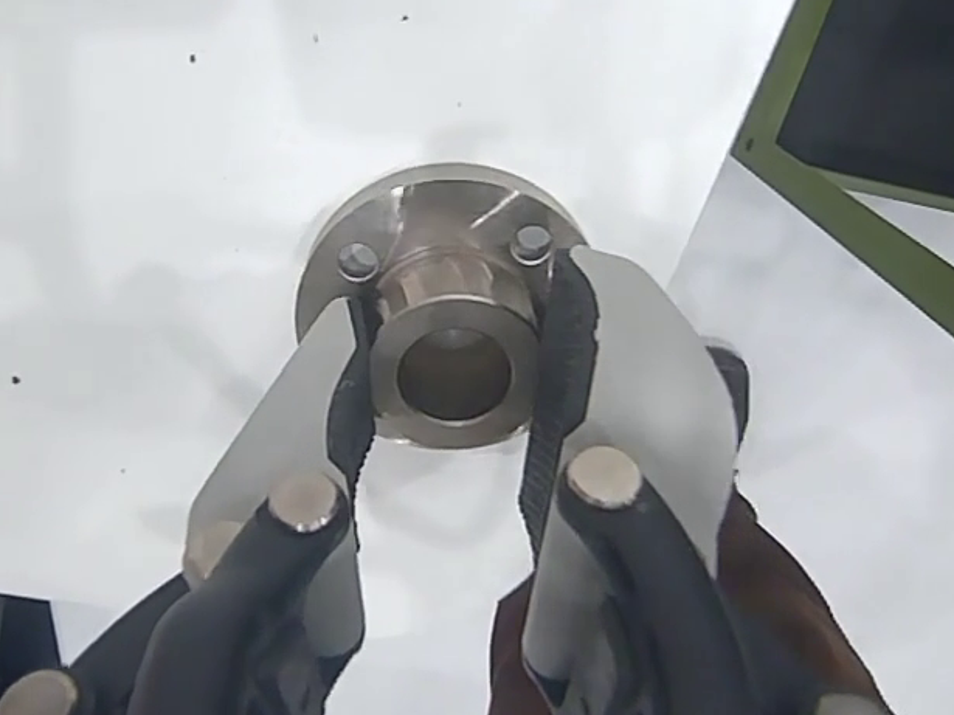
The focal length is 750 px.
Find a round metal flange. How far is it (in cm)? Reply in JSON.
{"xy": [466, 241], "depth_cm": 12.8}
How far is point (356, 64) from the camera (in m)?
0.118
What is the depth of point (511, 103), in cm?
12.2
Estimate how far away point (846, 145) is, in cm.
62.1
